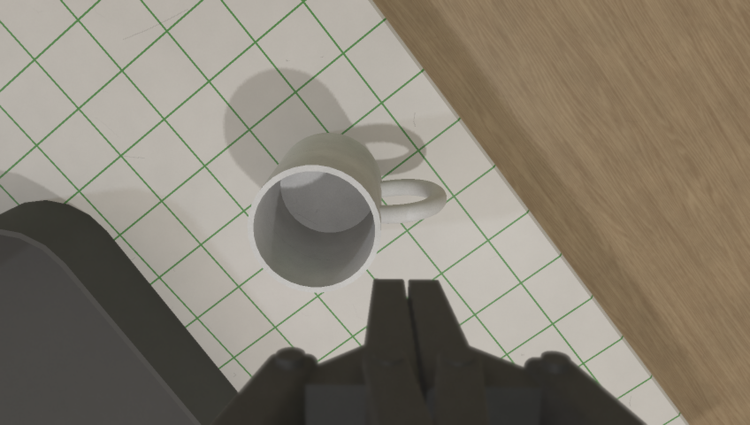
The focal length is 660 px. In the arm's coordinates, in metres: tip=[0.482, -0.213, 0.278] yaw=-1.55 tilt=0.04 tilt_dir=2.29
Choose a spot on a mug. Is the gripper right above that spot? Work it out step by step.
Mug: at (329, 213)
Spot straight below the gripper: (392, 125)
Offset right in the picture ≈ -0.038 m
Offset up in the picture ≈ -0.057 m
Picture right, in the arm's axes = (cos(yaw), sin(yaw)) = (cos(-1.55), sin(-1.55)) = (0.021, -1.000)
Picture up, in the arm's axes = (-sin(yaw), cos(yaw)) = (1.000, 0.021)
Move = offset right * picture right + offset up * picture up = -0.038 * (0.021, -1.000) + (-0.057) * (1.000, 0.021) = (-0.058, 0.037) m
Target = tip + move = (0.482, -0.213) + (-0.058, 0.037) = (0.424, -0.176) m
Length of the move = sqrt((-0.058)^2 + 0.037^2) = 0.069 m
Lined up (within 0.02 m)? 0.069 >= 0.02, so no
